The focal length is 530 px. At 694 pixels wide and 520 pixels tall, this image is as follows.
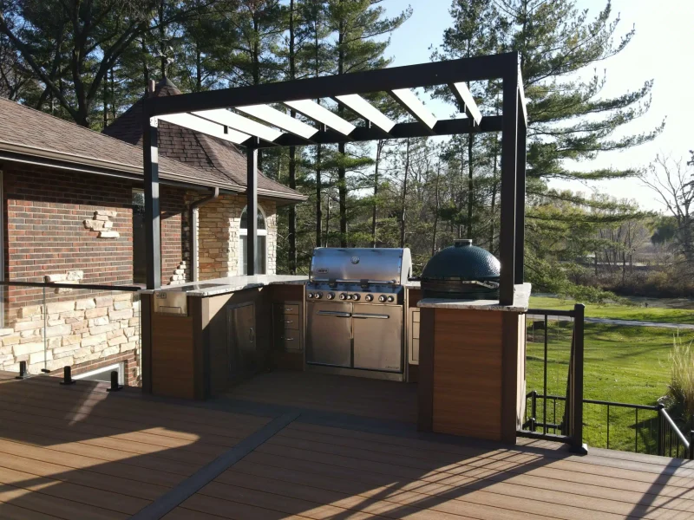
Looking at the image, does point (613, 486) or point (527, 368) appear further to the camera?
point (527, 368)

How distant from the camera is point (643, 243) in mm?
31625

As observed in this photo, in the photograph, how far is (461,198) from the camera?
20609 millimetres

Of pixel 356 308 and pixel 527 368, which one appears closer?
pixel 356 308

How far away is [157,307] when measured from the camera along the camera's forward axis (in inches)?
184

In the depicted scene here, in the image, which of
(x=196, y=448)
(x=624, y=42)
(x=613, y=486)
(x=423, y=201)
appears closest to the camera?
(x=613, y=486)

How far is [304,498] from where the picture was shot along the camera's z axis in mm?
2889

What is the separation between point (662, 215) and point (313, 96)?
90.9 ft

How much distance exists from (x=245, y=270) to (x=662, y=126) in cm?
1409

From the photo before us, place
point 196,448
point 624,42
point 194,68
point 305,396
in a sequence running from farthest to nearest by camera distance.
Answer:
point 194,68, point 624,42, point 305,396, point 196,448

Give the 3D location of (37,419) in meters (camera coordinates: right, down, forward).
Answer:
(-2.42, 1.25, 4.16)

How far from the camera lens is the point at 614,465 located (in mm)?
3297

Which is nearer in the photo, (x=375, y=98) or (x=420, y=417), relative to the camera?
(x=420, y=417)

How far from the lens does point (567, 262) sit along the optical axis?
61.5 ft

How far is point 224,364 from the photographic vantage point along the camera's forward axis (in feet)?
16.0

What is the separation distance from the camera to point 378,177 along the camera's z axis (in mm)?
18797

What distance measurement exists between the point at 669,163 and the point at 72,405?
1128 inches

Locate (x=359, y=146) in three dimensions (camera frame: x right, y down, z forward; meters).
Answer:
(0.49, -4.45, 20.73)

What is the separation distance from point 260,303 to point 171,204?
4428 millimetres

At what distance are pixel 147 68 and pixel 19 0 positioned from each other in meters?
4.37

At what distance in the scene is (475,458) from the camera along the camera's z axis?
341 centimetres

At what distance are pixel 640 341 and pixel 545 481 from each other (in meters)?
16.2

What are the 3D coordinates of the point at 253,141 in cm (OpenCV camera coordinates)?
(-105, -133, 597)
